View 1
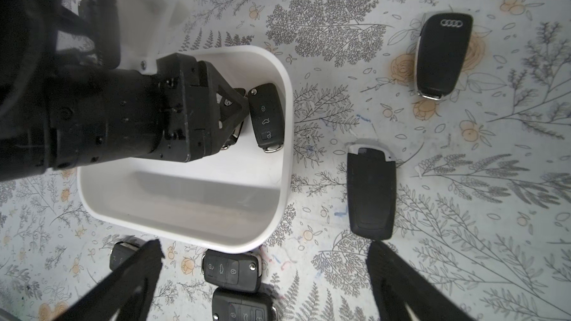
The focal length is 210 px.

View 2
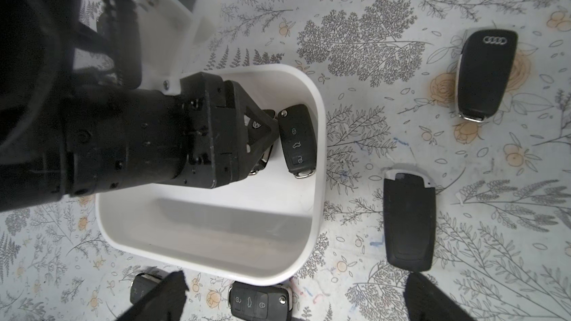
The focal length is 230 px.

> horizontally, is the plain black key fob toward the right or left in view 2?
Right
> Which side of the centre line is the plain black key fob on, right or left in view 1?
Right
